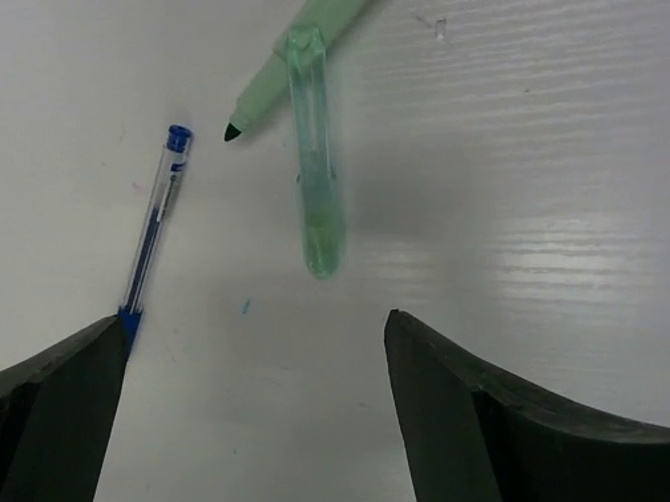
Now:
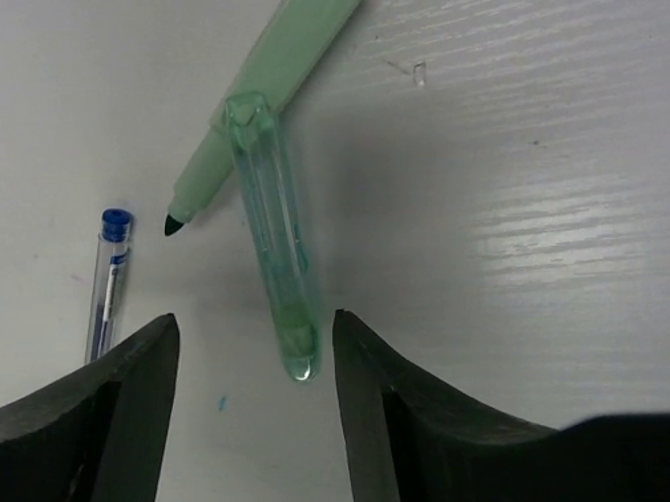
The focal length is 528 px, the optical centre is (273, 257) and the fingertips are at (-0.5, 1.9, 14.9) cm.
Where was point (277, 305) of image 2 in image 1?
[306, 212]
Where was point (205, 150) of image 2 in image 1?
[267, 70]
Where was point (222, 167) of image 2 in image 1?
[278, 87]
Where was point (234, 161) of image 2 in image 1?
[290, 80]
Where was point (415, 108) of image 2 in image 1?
[434, 55]
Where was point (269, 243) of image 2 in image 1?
[308, 153]
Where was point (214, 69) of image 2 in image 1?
[278, 11]
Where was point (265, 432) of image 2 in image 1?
[280, 334]
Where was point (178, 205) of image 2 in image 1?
[239, 114]
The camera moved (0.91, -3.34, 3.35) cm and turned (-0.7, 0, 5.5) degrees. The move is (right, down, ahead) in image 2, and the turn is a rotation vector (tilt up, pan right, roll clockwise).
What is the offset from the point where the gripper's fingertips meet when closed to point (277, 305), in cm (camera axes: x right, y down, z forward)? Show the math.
In image 1: (306, 212)
Lens distortion: small
Without the rotation = (306, 212) rotated by (0.7, 0, -5.5) degrees = (301, 203)
Disparity in y = 203 - 305 = -102 px
Pixels from centre = 203 - 257 = -54 px
Depth = (focal length × move down - pixels from centre × move ahead) / disparity = (528 × (-3.34) - (-54) × 3.35) / (-102) = (-1763.52 - (-180.9)) / (-102) = -1582.62 / (-102) = 15.5 cm
Right of the camera = (x - centre x) × depth / focal length = (277 - 273) × 15.5 / 528 = 0.1 cm
Down from the camera = (y - centre y) × depth / focal length = (305 - 257) × 15.5 / 528 = 1.4 cm
From the fingertips = (right, down, depth) - fingertips = (0.1, 1.4, 15.5) - (-0.5, 1.9, 14.9) = (0.6, -0.5, 0.6) cm
Between the fingers? maybe
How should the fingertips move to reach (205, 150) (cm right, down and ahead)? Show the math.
In image 1: (267, 70)
Lens distortion: small
Without the rotation = (267, 70) rotated by (0.7, 0, -5.5) degrees = (249, 64)
Disparity in y = 64 - 150 = -86 px
Pixels from centre = 64 - 257 = -193 px
Depth = (focal length × move down - pixels from centre × move ahead) / disparity = (528 × (-3.34) - (-193) × 3.35) / (-86) = (-1763.52 - (-646.55)) / (-86) = -1116.97 / (-86) = 13.0 cm
Right of the camera = (x - centre x) × depth / focal length = (205 - 273) × 13.0 / 528 = -1.7 cm
Down from the camera = (y - centre y) × depth / focal length = (150 - 257) × 13.0 / 528 = -2.6 cm
From the fingertips = (right, down, depth) - fingertips = (-1.7, -2.6, 13.0) - (-0.5, 1.9, 14.9) = (-1.2, -4.5, -1.9) cm
Between the fingers? no
